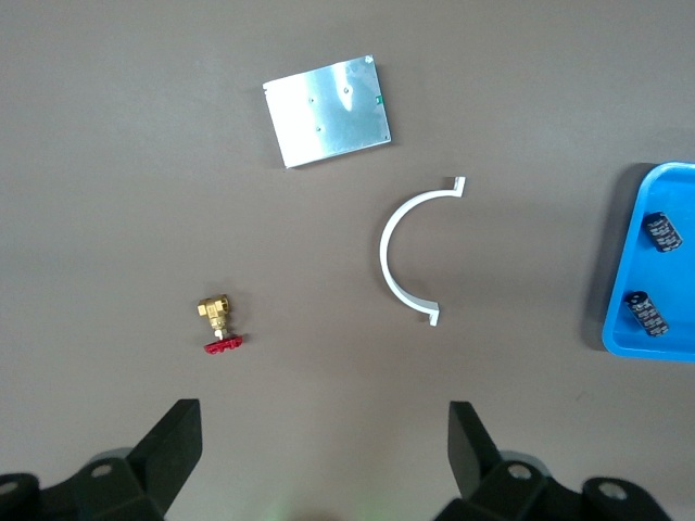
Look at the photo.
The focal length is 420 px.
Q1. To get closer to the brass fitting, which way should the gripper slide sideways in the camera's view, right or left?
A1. left

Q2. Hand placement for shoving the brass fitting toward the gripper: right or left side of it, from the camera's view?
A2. left

